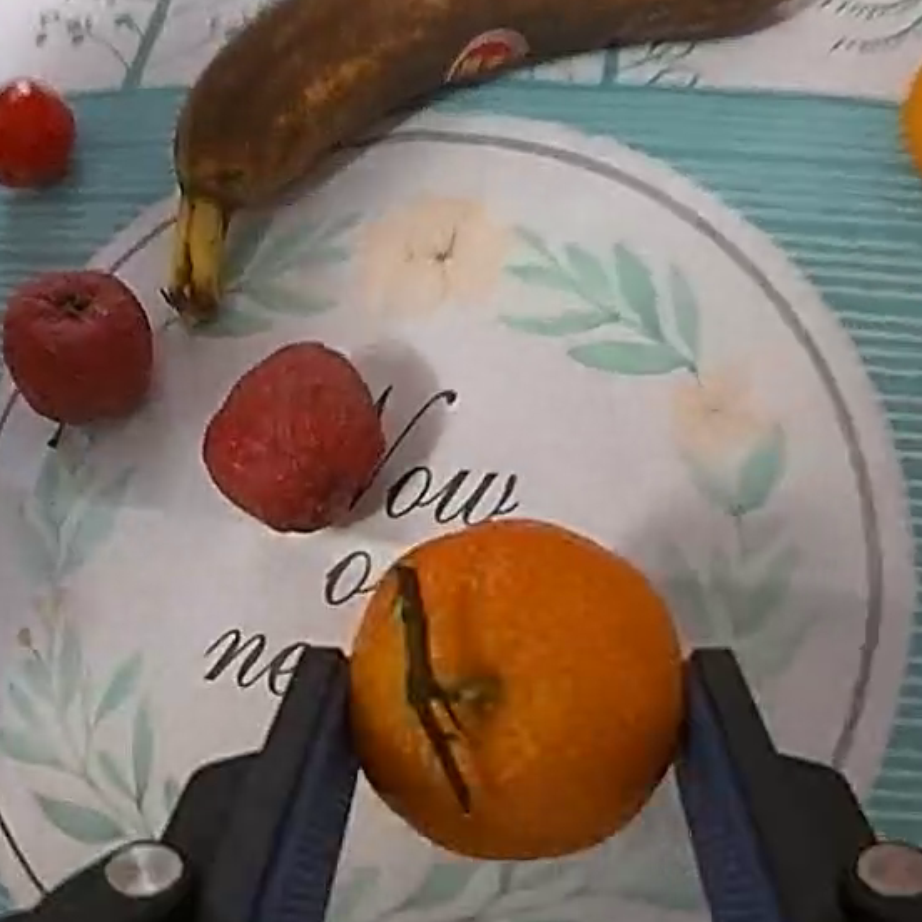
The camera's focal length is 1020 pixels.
> Holding the camera still, in which sideways direction must the red tomato at x=24, y=131 be moved to be centred in the image?
Right.
> On the screen, to get to the browned banana, which vertical direction does the orange at x=553, y=650 need to take?
Up.
> depth check: moving the browned banana to the orange at x=553, y=650, does it go closer to the camera or farther from it?
Closer.
> hey, in this photo is the red tomato at x=24, y=131 on the left or right side of the browned banana?
Left.
